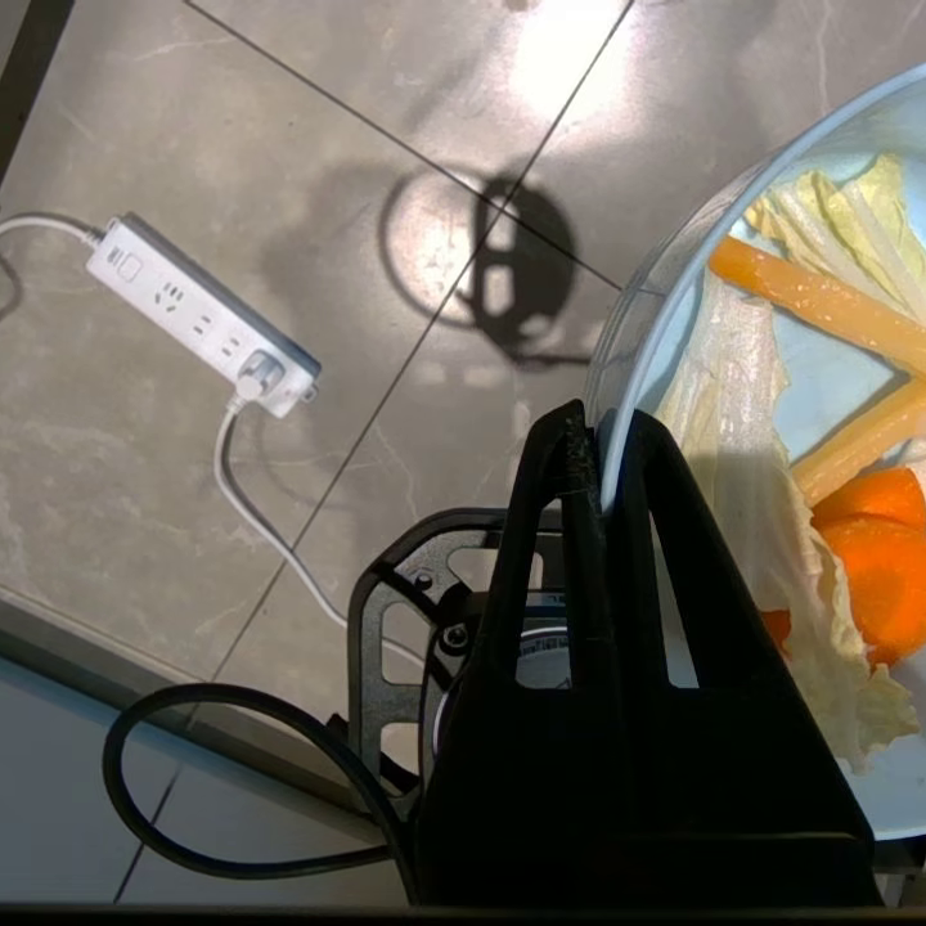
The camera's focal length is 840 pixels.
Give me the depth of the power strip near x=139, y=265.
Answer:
Roughly 28.1in.
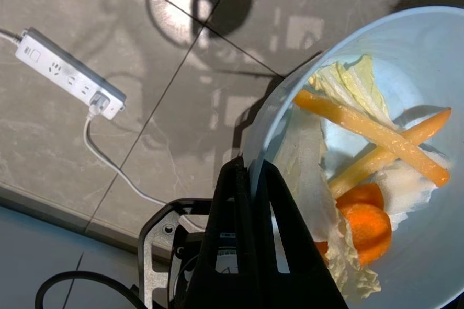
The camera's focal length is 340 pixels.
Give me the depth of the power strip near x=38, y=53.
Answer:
Roughly 25.0in.
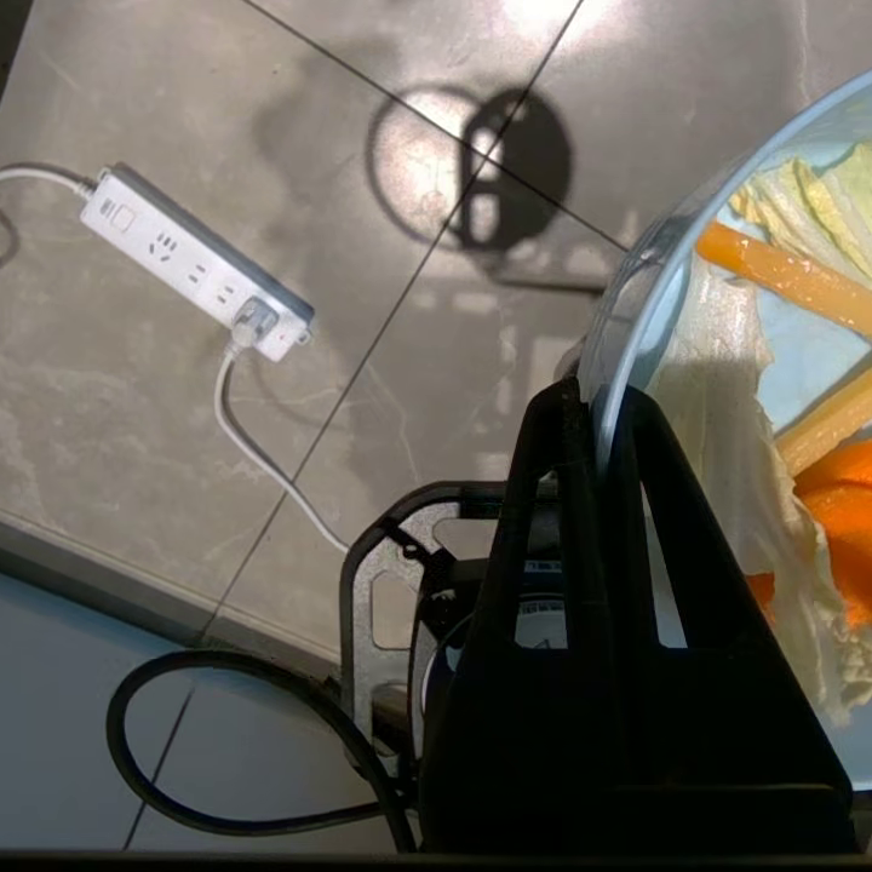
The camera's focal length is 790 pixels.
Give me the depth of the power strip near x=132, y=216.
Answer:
Roughly 27.0in.
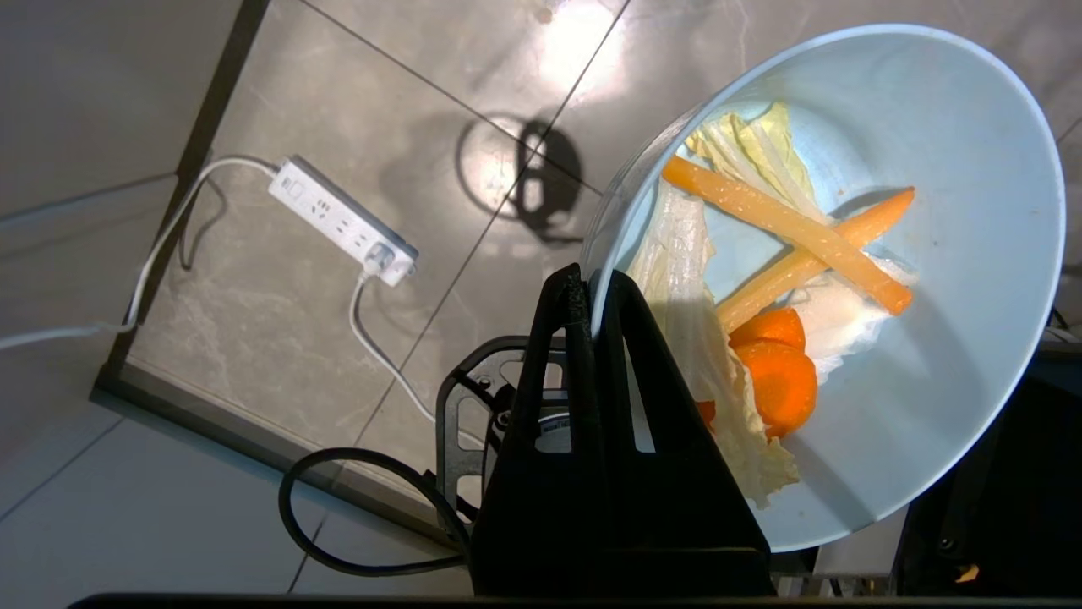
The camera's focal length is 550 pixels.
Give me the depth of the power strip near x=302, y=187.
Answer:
Roughly 28.7in.
